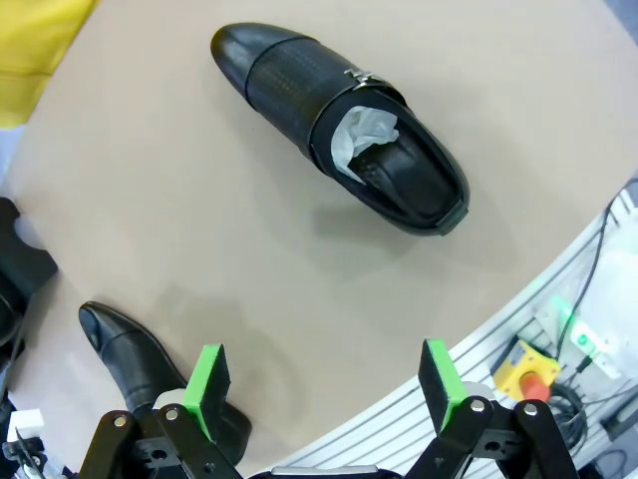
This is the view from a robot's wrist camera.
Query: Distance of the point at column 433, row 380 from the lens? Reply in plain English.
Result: Maybe 115 mm.
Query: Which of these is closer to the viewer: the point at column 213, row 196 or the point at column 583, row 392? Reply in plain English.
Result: Going with the point at column 213, row 196.
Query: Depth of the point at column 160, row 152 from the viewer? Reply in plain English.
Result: The camera is 357 mm from the point at column 160, row 152.
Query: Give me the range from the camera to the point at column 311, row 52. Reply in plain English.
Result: Its depth is about 264 mm.
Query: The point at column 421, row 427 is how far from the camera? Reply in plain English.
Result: It's about 532 mm away.
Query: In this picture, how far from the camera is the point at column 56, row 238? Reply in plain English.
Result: 410 mm or so.
